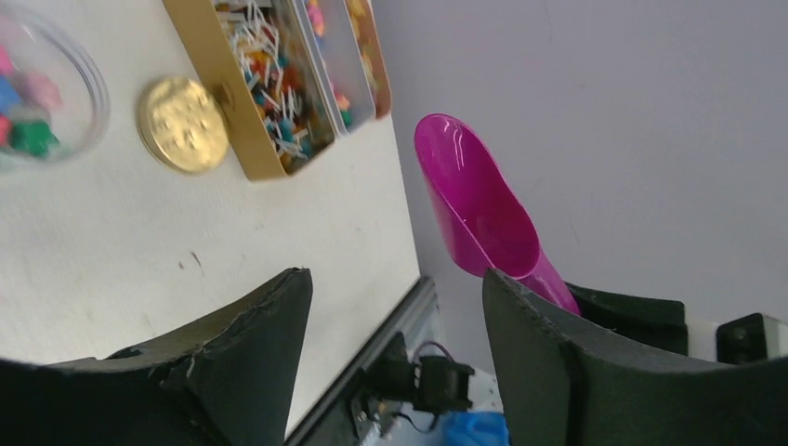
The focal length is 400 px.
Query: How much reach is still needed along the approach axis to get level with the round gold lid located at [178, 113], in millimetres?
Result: roughly 210 millimetres
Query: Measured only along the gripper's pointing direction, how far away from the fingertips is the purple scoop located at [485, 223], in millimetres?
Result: roughly 74 millimetres
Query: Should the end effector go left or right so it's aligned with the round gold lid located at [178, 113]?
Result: left
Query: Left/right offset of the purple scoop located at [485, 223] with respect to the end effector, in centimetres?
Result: 5.2 centimetres right
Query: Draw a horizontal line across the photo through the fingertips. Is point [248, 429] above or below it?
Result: below
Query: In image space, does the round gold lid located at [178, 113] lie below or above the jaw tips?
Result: above
